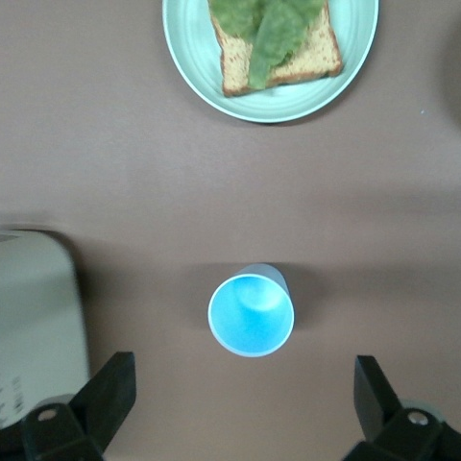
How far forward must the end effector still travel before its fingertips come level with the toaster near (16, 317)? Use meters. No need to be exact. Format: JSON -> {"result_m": 0.15}
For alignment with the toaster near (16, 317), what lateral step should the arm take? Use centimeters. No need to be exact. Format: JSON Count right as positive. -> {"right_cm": -21}
